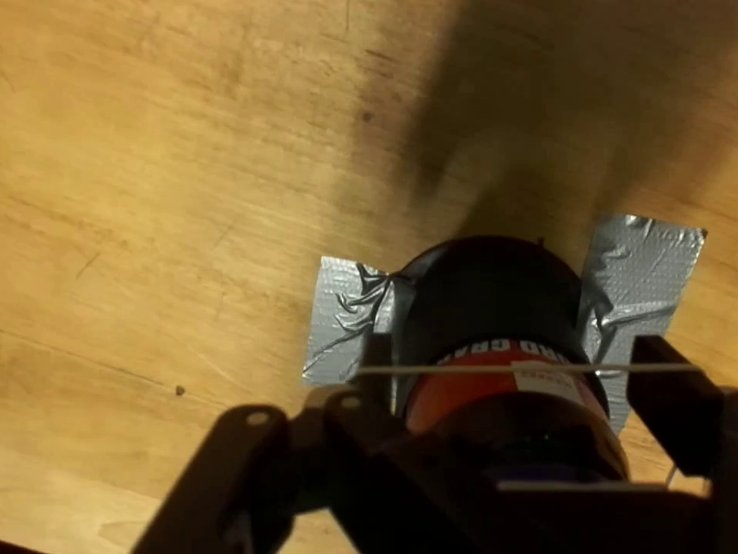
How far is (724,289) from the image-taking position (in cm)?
24.4

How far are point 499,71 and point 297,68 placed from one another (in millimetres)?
79

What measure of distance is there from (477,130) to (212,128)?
10.9 centimetres

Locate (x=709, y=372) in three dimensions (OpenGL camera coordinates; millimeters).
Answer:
(165, -46, -262)

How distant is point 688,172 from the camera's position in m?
0.226

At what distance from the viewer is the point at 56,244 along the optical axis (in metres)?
0.265

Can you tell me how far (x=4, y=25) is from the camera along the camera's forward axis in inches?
9.07

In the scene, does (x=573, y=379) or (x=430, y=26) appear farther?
(x=430, y=26)

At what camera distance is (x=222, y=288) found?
10.50 inches

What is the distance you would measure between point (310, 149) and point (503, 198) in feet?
0.275

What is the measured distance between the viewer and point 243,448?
103 millimetres

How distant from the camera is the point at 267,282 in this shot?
26.3 cm

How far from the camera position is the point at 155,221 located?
0.256 metres

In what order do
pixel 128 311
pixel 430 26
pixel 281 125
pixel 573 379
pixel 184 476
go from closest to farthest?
pixel 184 476
pixel 573 379
pixel 430 26
pixel 281 125
pixel 128 311

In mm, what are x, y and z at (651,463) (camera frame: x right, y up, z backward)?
(148, -98, -285)

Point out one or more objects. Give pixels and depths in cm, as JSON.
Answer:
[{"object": "thin pale elastic rubber", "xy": [468, 370], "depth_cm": 17.7}]

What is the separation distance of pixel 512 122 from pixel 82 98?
0.174 metres

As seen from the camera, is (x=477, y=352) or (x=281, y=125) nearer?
(x=477, y=352)
